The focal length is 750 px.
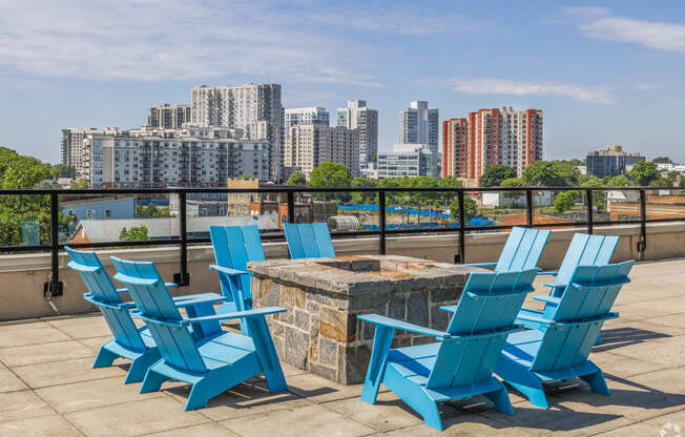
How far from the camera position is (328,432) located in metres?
4.43

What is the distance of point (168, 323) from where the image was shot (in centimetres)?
473

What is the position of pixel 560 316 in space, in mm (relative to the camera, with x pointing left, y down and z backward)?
(-1440, 649, -4938)

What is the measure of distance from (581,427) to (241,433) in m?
2.06

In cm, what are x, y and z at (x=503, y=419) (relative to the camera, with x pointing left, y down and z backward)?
(-101, 126, -470)

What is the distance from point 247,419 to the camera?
15.3 ft

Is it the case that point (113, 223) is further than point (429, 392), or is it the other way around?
point (113, 223)

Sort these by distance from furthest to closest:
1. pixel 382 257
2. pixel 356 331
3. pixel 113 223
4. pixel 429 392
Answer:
1. pixel 113 223
2. pixel 382 257
3. pixel 356 331
4. pixel 429 392

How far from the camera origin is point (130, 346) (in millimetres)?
5691

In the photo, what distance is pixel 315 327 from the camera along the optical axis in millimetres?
5719

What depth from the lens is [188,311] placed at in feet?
19.1

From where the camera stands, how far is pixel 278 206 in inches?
384

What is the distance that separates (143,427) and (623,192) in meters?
11.4

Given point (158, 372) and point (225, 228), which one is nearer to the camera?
point (158, 372)

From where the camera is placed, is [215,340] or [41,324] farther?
[41,324]

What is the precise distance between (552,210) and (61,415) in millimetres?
9656

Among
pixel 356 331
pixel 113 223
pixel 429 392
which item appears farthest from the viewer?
pixel 113 223

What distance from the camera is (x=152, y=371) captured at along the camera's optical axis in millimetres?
5168

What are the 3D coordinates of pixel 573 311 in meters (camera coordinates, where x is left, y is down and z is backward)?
(-1.54, 0.62, -4.98)

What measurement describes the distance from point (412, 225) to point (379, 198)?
2.46 ft

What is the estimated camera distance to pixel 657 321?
7.95m

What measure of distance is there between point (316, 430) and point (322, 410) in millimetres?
392

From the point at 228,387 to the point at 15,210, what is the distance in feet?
16.4
